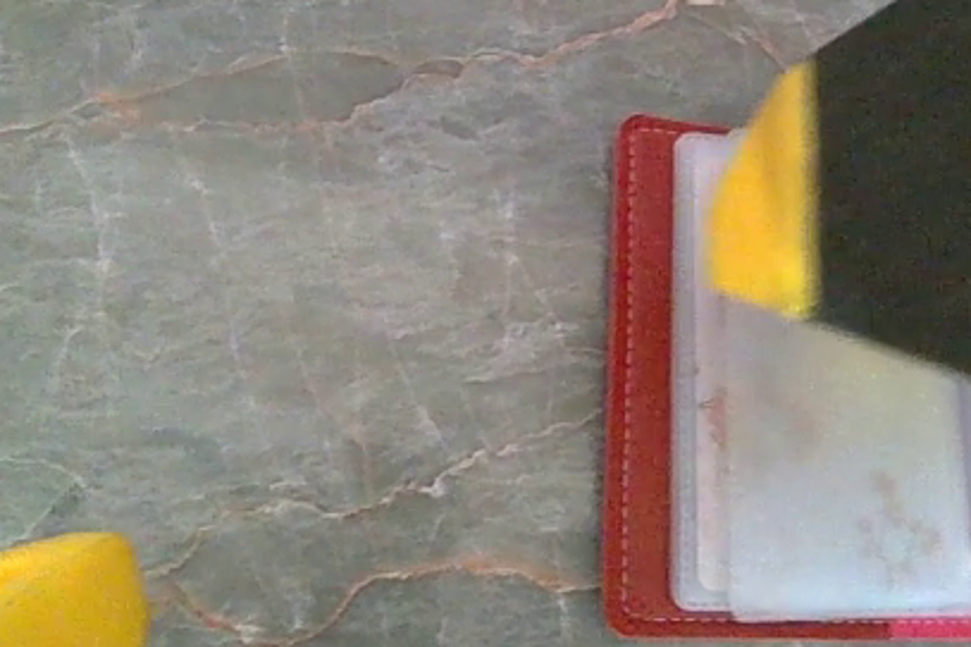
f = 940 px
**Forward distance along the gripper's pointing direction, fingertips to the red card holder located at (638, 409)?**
3.2 inches

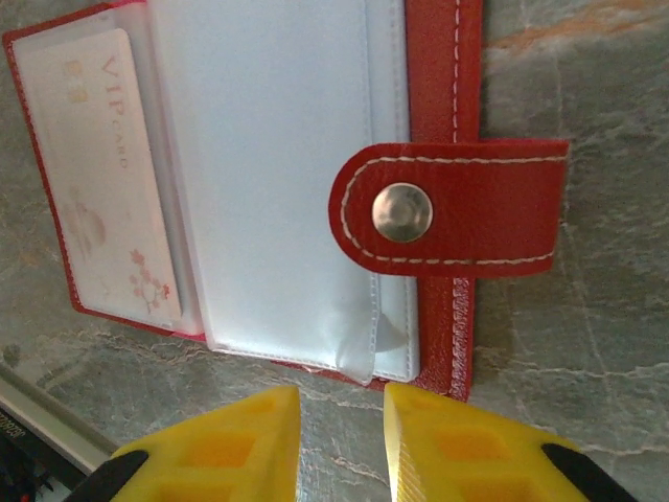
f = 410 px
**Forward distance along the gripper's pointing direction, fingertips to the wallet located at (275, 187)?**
1.0 inches

